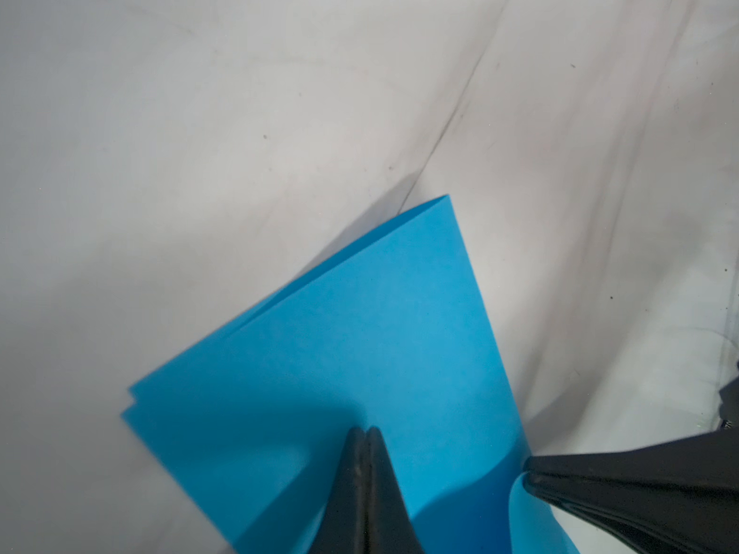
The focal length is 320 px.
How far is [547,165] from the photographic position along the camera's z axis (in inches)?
5.76

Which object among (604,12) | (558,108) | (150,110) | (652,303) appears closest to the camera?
(150,110)

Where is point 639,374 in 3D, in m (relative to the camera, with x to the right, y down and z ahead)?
(0.171, 0.058, 0.207)

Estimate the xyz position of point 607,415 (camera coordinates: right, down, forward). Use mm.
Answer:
(136, 74, 186)

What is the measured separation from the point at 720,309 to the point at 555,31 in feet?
1.01

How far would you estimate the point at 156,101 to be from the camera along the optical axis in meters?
0.07

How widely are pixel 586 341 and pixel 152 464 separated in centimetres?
19.1

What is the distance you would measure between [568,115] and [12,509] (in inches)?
8.77

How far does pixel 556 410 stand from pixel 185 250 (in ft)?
0.56

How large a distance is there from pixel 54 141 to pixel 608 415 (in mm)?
255

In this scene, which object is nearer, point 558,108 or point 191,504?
point 191,504

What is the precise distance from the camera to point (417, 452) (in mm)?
111

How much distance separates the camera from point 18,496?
0.200 feet

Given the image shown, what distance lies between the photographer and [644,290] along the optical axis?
207 mm

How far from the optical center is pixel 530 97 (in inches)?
5.44

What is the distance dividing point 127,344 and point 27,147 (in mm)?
40

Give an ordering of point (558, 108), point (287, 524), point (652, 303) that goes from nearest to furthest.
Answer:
point (287, 524) < point (558, 108) < point (652, 303)

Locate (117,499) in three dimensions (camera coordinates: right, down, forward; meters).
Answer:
(-0.055, 0.045, 0.069)

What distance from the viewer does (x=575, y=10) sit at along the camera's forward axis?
0.510 ft

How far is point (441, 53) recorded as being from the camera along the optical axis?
0.11 m

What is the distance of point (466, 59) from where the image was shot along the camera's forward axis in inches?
4.61

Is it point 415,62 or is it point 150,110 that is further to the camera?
point 415,62
